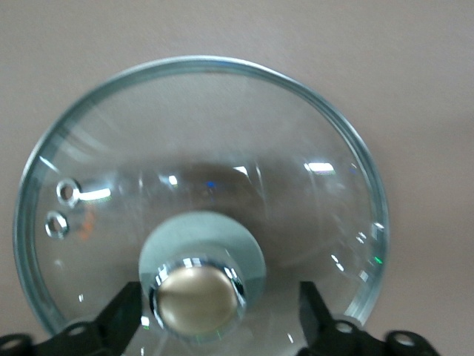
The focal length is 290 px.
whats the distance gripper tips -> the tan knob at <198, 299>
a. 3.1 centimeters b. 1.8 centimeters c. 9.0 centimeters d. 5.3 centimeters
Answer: a
